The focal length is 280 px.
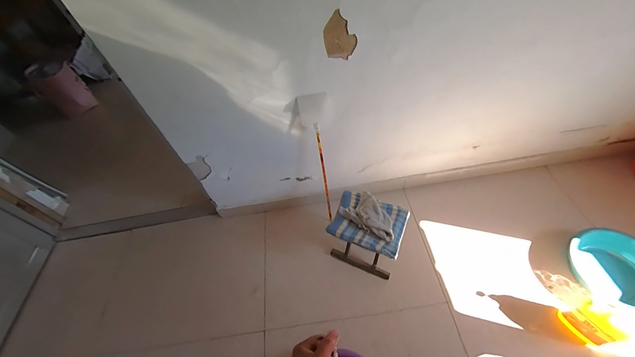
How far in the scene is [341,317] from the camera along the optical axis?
1.195 meters

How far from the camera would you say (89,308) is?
1.531m

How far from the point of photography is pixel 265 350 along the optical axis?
1161 mm

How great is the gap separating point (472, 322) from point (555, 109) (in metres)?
0.981

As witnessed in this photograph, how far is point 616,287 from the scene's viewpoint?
3.888 feet

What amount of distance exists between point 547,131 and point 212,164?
1.566 meters

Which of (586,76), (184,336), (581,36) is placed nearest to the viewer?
(581,36)

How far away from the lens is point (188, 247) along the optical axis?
5.271ft

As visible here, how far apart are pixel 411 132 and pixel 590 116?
2.672 ft

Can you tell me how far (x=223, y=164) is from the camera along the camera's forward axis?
128.9cm

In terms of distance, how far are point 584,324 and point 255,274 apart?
1.315 meters

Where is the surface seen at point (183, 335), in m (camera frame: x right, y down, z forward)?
(-0.678, 0.795, 1.414)

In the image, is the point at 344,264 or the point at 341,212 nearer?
the point at 341,212

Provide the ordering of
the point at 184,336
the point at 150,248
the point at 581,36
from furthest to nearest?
the point at 150,248 → the point at 184,336 → the point at 581,36

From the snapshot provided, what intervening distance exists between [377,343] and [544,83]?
1.252m

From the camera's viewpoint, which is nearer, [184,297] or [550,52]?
[550,52]

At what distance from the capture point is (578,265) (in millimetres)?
1267

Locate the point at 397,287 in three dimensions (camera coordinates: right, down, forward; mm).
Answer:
(353, 482, 1234)

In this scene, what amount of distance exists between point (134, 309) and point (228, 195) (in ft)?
2.787

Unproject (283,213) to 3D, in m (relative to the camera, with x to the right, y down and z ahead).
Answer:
(-0.190, 0.192, 1.540)

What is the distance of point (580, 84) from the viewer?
1.141 meters

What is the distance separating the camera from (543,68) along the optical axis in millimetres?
1087

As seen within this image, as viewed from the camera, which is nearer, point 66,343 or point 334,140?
point 334,140
